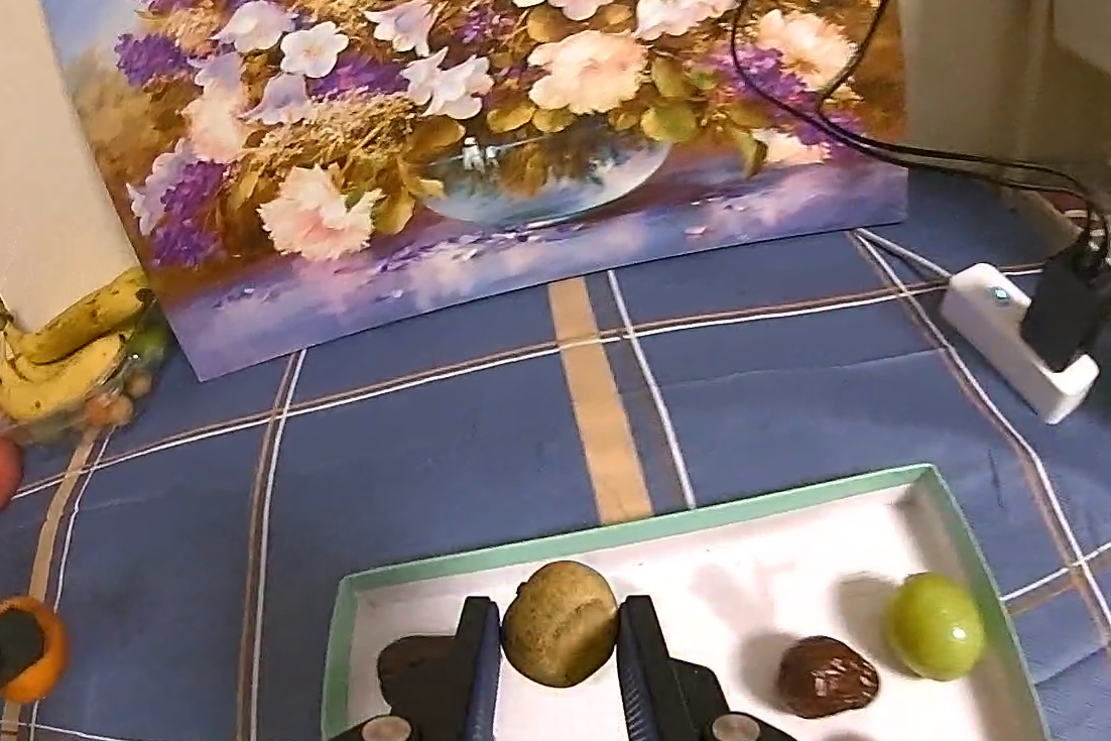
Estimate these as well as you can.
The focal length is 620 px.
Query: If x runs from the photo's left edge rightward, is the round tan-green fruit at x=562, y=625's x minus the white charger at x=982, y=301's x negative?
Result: yes
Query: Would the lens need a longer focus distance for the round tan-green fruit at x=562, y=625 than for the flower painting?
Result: no
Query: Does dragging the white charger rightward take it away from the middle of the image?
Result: yes
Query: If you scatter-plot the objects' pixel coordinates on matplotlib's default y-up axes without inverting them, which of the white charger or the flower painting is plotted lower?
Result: the flower painting
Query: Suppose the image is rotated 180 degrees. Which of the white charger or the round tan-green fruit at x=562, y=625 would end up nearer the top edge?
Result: the round tan-green fruit
